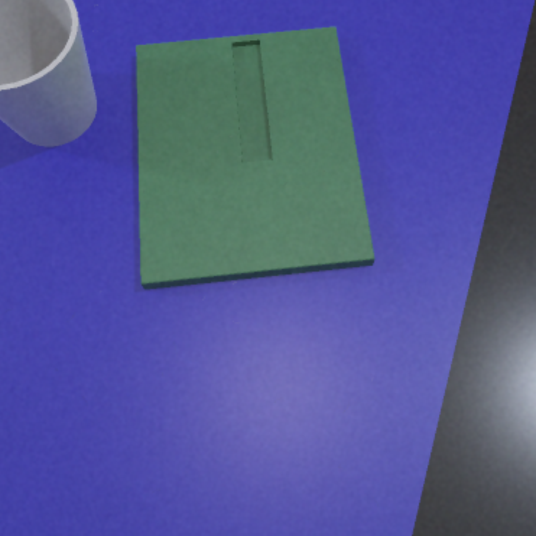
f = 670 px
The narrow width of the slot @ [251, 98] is 18 mm.
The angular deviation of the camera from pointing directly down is 19°.
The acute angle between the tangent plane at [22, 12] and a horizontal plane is 81°.
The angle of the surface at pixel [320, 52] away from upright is 90°.
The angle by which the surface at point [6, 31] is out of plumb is 9°.
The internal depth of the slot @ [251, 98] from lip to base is 5 mm.
